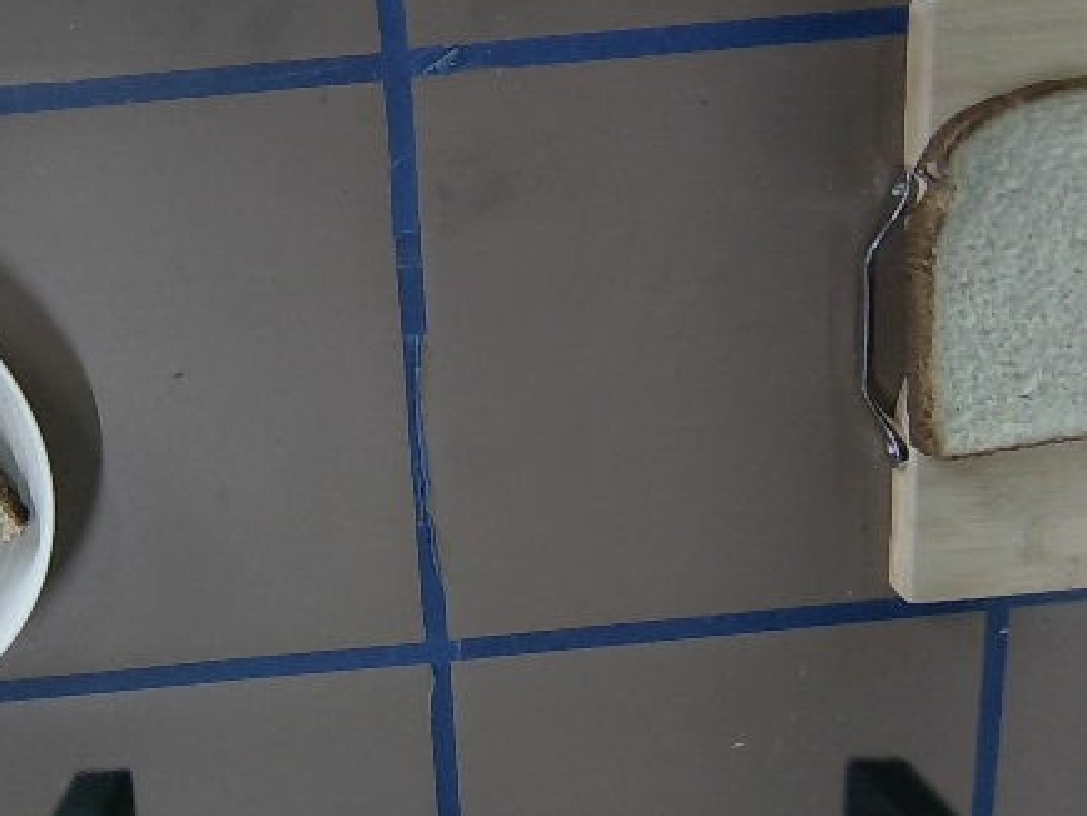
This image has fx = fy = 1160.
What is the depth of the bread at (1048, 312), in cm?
43.4
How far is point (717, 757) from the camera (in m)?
0.50
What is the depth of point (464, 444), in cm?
46.1
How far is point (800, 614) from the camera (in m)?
0.49
